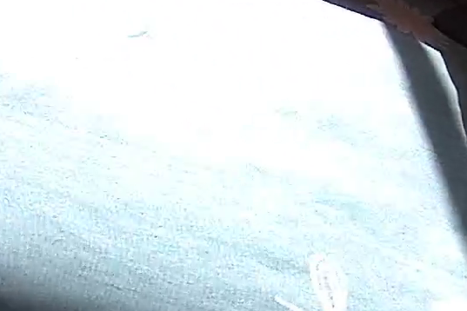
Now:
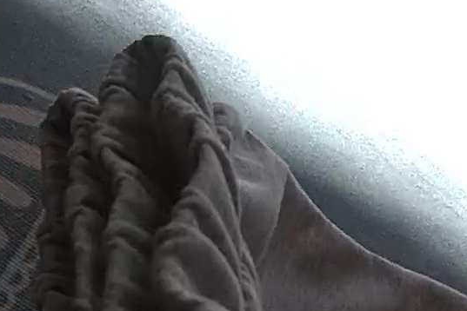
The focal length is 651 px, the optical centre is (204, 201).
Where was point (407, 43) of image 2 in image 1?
[92, 141]
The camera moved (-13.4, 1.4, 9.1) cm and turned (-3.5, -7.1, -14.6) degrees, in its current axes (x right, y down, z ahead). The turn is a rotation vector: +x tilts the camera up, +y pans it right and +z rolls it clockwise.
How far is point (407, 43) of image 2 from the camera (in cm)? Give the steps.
Match in image 1: (92, 141)
Lens distortion: too large to triangulate
Estimated depth ≈ 38.5 cm
